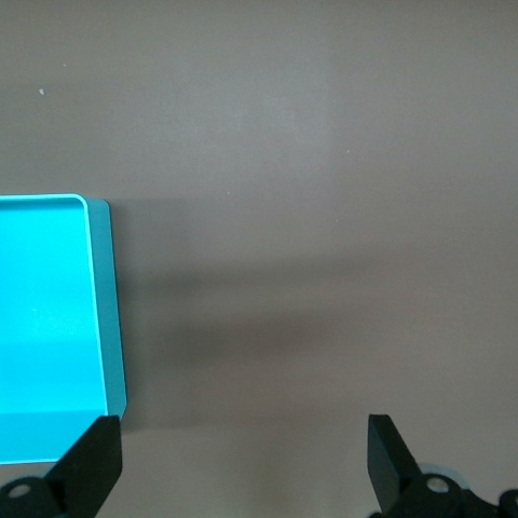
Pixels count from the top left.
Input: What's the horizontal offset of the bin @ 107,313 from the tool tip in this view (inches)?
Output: Estimate: 7.6 in left.
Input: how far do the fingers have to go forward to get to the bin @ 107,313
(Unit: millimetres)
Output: Roughly 348 mm.
